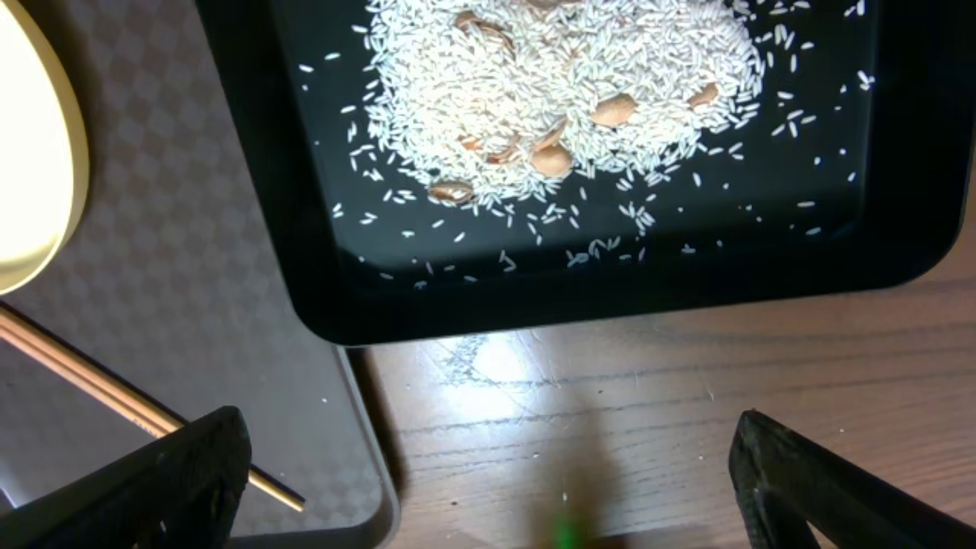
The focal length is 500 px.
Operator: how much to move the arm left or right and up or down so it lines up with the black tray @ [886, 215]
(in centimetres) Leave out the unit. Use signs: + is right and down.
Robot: (17.3, -0.6)
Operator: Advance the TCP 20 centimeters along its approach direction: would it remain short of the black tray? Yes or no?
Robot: no
